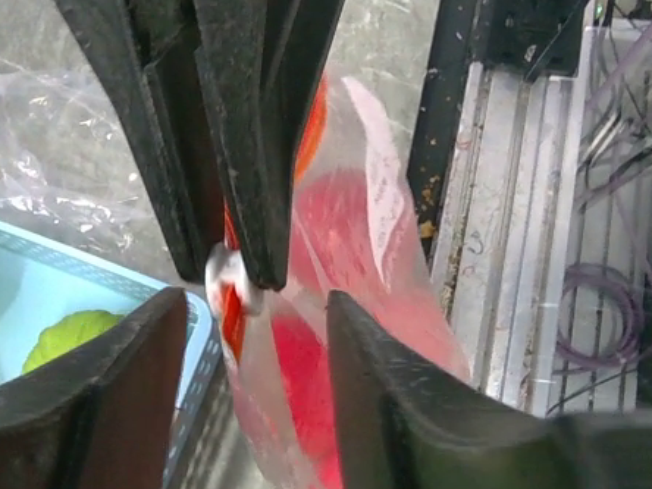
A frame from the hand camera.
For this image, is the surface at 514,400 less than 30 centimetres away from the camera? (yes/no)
no
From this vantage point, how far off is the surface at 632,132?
It's 102.9 centimetres away.
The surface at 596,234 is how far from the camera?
The depth is 96.3 centimetres.
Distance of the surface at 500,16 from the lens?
Depth: 47.2 centimetres.
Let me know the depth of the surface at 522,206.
It's roughly 43.2 centimetres from the lens.
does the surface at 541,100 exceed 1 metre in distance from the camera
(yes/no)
no
